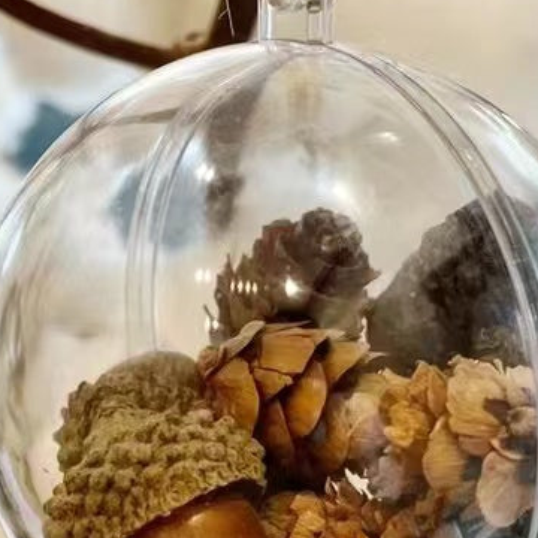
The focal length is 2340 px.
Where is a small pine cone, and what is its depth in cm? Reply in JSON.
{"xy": [447, 295], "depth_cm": 24.1}
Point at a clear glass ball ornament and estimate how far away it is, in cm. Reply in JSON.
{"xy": [302, 369], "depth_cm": 23.4}
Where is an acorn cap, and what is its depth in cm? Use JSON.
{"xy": [139, 458], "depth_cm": 23.7}
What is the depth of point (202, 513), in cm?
23.3
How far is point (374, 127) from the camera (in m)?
0.252
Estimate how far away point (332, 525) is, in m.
0.232
